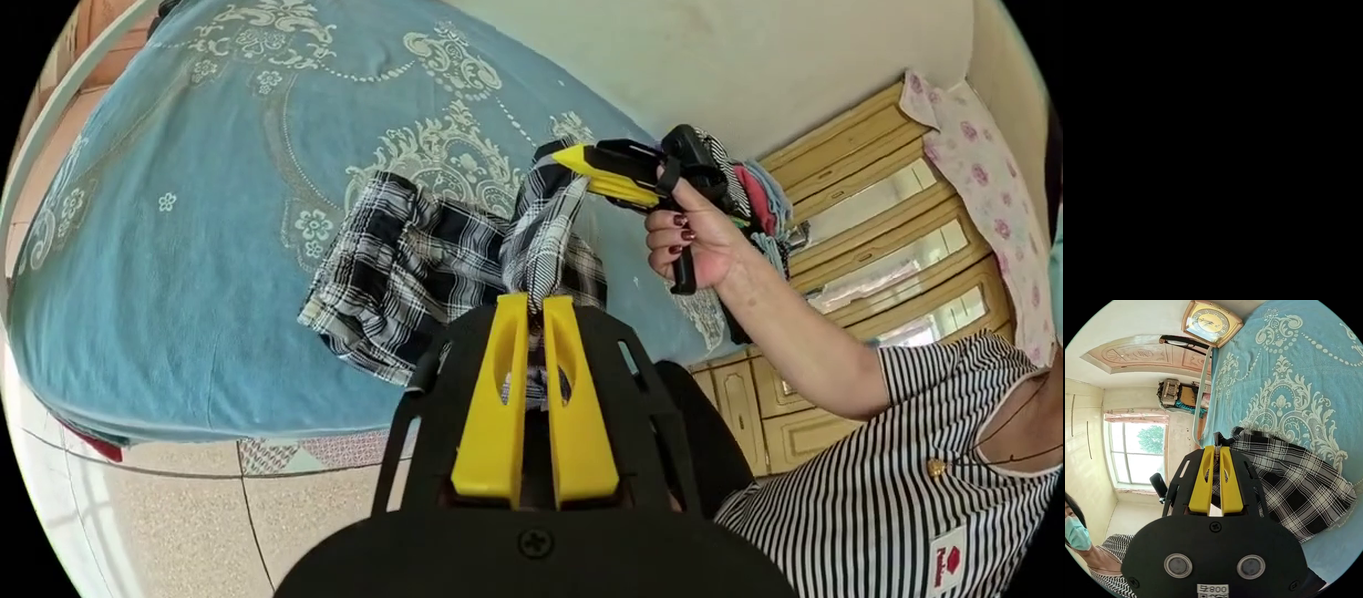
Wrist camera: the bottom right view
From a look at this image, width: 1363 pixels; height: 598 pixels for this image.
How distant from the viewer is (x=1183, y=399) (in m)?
1.863

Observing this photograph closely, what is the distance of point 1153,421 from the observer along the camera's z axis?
2325mm

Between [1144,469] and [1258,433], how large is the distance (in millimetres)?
3690

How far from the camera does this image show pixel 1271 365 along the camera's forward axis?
0.728 ft

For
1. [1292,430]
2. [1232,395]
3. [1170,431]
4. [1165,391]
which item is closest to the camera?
[1292,430]

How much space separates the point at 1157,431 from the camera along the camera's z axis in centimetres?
262.9

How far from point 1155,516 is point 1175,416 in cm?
341.5

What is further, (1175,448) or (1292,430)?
(1175,448)

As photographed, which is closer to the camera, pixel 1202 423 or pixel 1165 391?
pixel 1165 391

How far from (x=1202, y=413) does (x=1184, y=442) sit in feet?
3.512

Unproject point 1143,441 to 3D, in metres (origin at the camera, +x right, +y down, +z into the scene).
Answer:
(-2.118, -0.220, 2.606)

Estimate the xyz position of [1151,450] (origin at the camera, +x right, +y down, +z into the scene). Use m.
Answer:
(-1.932, 0.049, 2.775)

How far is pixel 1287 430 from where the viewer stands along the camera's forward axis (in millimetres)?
203

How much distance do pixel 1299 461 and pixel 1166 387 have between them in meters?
2.102

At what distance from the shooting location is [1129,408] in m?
1.999

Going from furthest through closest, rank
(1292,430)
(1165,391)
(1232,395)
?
(1165,391)
(1232,395)
(1292,430)

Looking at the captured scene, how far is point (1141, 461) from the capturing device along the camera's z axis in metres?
2.806

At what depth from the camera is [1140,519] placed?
2418mm

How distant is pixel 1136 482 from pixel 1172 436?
2319 millimetres

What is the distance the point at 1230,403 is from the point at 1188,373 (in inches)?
60.83

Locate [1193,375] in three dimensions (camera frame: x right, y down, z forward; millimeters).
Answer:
(-355, -1270, 1477)

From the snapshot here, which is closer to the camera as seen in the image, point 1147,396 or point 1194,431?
point 1194,431

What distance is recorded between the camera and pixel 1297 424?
17.7 centimetres
